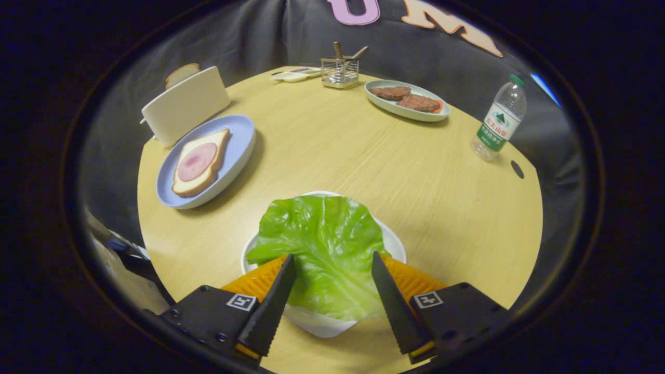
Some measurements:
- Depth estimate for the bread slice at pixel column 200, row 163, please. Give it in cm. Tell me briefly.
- Estimated at 19.7 centimeters.
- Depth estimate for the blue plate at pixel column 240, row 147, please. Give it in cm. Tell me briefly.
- Estimated at 22.9 centimeters.
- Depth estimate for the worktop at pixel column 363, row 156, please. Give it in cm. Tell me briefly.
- Estimated at 22.8 centimeters.
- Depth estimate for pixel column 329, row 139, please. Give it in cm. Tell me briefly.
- Estimated at 25.0 centimeters.
